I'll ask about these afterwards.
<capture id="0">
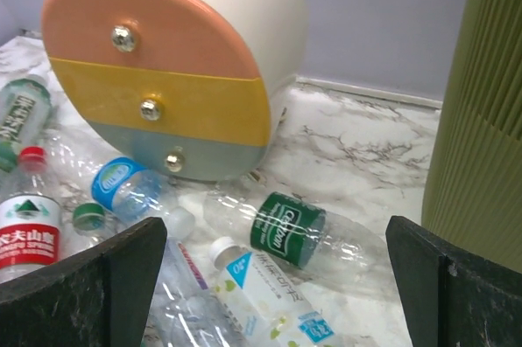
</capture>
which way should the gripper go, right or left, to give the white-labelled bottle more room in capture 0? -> right
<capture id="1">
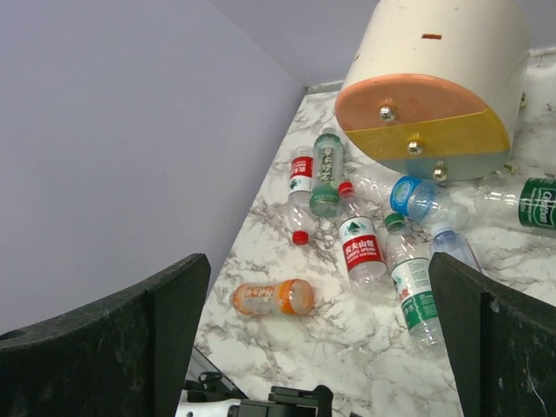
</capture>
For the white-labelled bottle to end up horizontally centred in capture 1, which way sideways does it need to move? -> left
